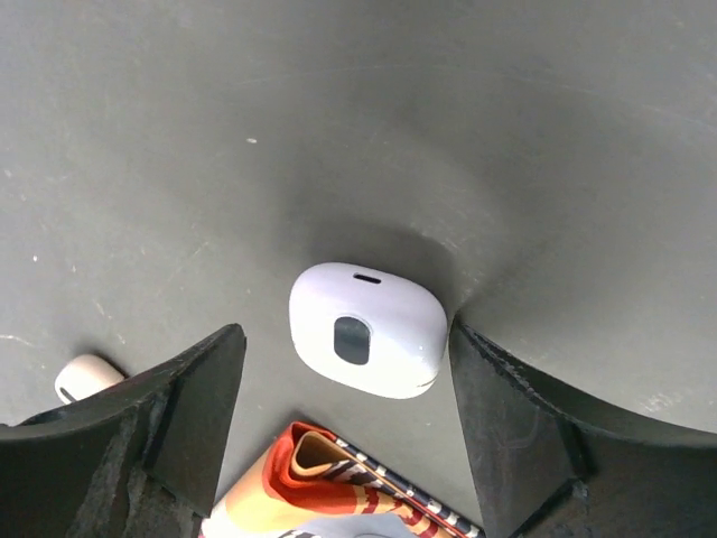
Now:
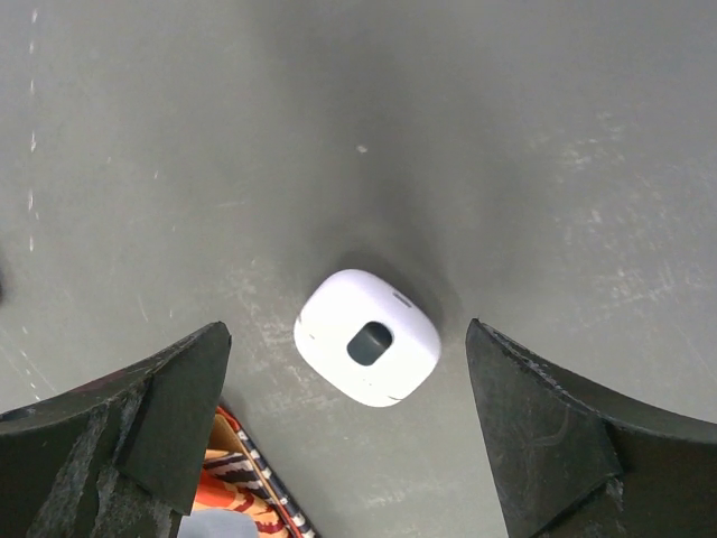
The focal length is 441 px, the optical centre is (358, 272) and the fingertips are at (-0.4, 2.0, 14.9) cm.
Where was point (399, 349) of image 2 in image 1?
[384, 337]
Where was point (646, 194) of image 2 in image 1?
out of view
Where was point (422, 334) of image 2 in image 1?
[406, 310]
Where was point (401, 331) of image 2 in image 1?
[376, 317]
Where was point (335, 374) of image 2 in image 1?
[345, 378]
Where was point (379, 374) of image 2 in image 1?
[383, 368]
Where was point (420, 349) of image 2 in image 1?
[411, 329]
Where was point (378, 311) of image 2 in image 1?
[341, 305]
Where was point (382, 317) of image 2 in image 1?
[348, 310]
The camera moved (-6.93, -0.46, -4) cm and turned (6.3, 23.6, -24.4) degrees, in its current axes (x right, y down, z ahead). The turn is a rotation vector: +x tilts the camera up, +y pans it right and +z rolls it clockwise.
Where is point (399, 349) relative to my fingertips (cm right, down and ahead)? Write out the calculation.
In image 1: (384, 337)
Lens distortion: small
With the camera's turn undone = (384, 337) rotated by (-6.3, -23.6, 24.4) degrees = (155, 358)
Parallax in x = 155 - 399 = -244 px
Pixels from centre = 155 - 358 = -203 px
Depth = (focal length * move right - pixels from centre * move ahead) / parallax = (441 * (-6.93) - (-203) * (-4)) / (-244) = (-3056.13 - 812) / (-244) = -3868.13 / (-244) = 15.9 cm
Right of the camera = (x - centre x) * depth / focal length = (399 - 358) * 15.9 / 441 = 1.5 cm
Down from the camera = (y - centre y) * depth / focal length = (349 - 272) * 15.9 / 441 = 2.8 cm
From the fingertips = (right, down, depth) - fingertips = (1.5, 2.8, 15.9) - (-0.4, 2.0, 14.9) = (1.9, 0.8, 1.0) cm
Between the fingers? maybe
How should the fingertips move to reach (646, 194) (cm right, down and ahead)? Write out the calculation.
In image 1: out of view, so can't triangulate
Estimated depth ~ 14.4 cm
Right of the camera ~ 9.6 cm
Down from the camera ~ -2.6 cm
From the fingertips = (right, down, depth) - fingertips = (9.6, -2.6, 14.4) - (-0.4, 2.0, 14.9) = (10.0, -4.6, -0.5) cm
Between the fingers? no
